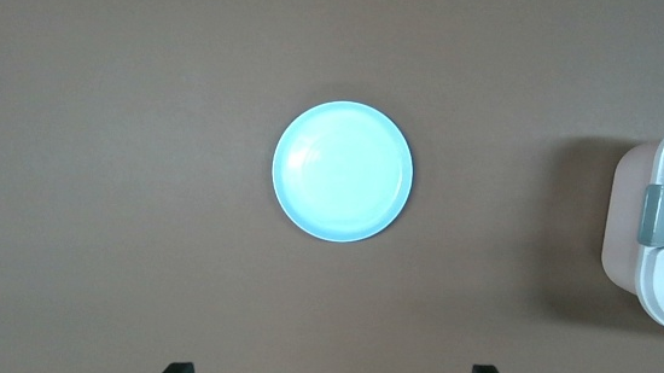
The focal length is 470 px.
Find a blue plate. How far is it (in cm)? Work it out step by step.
Position in the image: (343, 159)
Opposite edges: (342, 102), (342, 242)
Size in pixels = 242 − 102 = 140 px
Real size ≈ 18.6 cm
Distance from the camera = focal length × real size ÷ size in pixels = 470 × 18.6 ÷ 140 = 62.4 cm
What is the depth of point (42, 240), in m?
0.654
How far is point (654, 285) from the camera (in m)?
0.483
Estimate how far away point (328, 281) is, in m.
0.649
